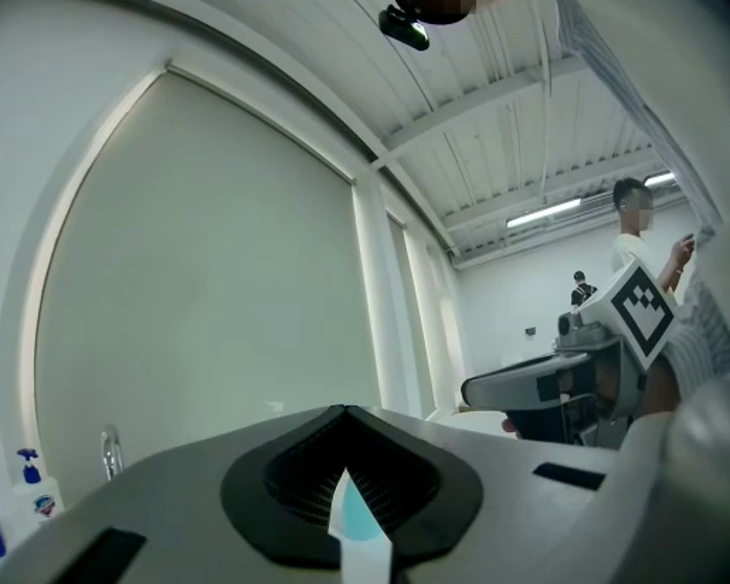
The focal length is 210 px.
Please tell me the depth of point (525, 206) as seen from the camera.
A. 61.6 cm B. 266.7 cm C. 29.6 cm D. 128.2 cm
B
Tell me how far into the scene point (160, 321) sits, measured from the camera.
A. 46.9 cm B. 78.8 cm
A
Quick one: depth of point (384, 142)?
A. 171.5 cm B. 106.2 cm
A
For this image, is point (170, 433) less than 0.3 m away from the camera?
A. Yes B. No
B
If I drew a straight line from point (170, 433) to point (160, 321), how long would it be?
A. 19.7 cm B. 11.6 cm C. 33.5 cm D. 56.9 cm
C
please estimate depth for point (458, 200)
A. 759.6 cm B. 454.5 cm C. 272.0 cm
C
